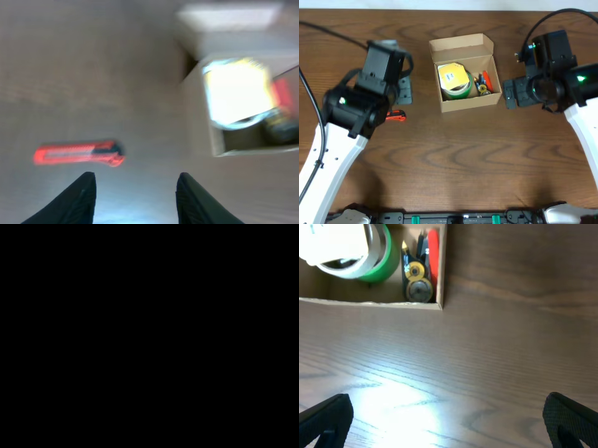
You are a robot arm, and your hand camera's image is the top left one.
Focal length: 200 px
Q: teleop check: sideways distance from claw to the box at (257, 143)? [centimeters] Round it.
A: 23 cm to the right
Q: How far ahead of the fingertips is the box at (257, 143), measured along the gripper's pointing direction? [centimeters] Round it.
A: 24 cm
